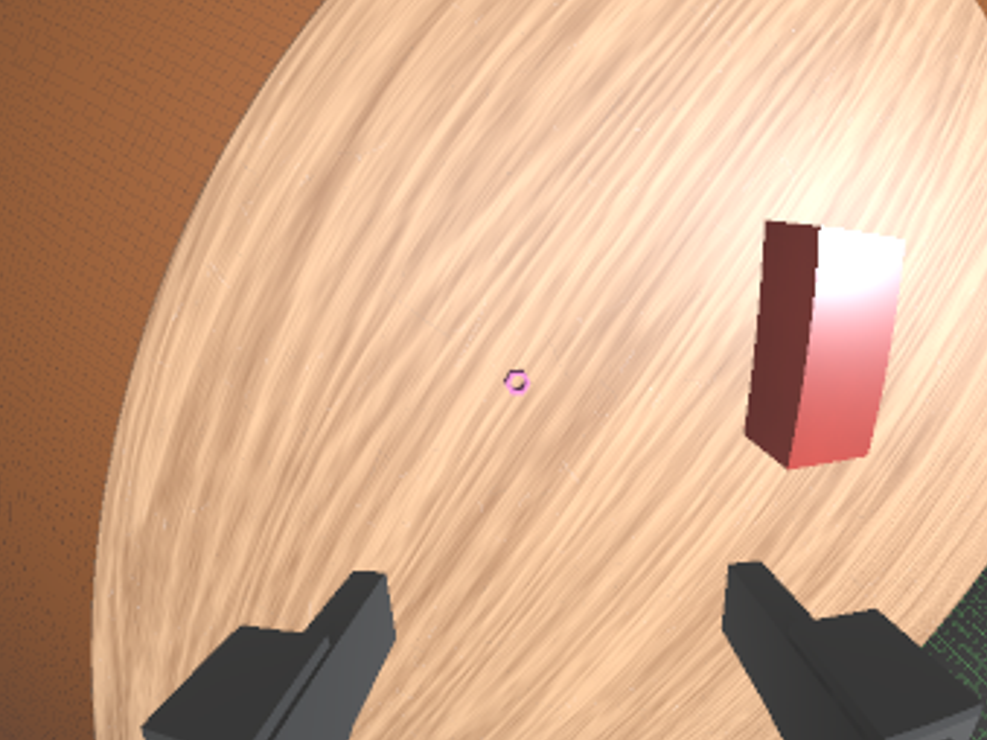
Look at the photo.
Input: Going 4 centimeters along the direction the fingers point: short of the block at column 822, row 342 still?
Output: yes
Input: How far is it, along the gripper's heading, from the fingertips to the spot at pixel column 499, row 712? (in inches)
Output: 6.8 inches in the pointing direction.
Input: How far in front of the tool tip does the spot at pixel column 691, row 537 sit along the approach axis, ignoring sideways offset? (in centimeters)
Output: Close to 16.5 centimeters.
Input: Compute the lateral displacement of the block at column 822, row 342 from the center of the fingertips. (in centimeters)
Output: From here, 11.5 centimeters right.
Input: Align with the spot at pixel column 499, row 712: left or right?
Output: Left.
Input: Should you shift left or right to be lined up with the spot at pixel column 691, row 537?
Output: Right, no doubt.
